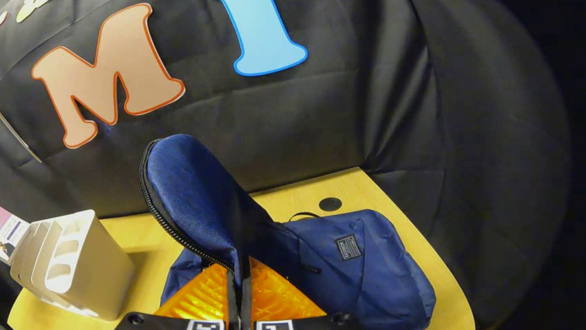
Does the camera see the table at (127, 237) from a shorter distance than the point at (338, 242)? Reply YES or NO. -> NO
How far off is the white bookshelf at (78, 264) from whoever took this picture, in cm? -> ~20.6 cm
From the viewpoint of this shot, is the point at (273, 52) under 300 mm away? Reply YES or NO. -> NO
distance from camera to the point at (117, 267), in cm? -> ~31.4 cm
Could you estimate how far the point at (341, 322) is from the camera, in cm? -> ~6.6 cm
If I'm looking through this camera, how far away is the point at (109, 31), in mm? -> ~267 mm
